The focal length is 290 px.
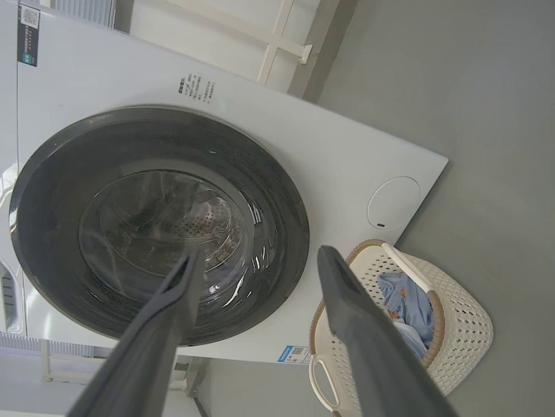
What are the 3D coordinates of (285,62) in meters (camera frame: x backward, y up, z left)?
(-1.224, 0.621, -0.033)

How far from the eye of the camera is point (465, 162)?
1.726ft

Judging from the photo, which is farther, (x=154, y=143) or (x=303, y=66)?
(x=303, y=66)

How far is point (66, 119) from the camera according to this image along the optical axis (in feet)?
1.129

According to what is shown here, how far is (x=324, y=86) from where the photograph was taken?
1156mm

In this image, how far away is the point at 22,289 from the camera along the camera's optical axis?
43.9 centimetres

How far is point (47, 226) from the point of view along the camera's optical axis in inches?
15.16

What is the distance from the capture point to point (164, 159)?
37.6 cm

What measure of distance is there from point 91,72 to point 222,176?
8.25 inches

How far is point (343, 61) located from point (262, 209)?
842 mm

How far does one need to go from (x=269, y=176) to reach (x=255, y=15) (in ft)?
3.315

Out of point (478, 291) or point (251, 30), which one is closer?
point (478, 291)

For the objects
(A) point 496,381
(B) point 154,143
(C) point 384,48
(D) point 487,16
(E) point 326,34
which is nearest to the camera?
(B) point 154,143

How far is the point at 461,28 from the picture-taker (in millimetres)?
599

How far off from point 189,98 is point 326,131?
20.6cm

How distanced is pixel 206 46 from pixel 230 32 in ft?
0.357

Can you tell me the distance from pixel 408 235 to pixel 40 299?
693mm

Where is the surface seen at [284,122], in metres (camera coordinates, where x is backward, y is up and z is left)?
(-0.422, 0.126, -0.008)

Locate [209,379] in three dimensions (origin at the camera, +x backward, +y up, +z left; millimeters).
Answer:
(-1616, -984, 392)

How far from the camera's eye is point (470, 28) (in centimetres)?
57.9

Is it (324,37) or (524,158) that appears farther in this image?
(324,37)

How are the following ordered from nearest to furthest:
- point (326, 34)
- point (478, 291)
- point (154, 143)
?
point (154, 143), point (478, 291), point (326, 34)

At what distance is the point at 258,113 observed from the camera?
1.333 feet
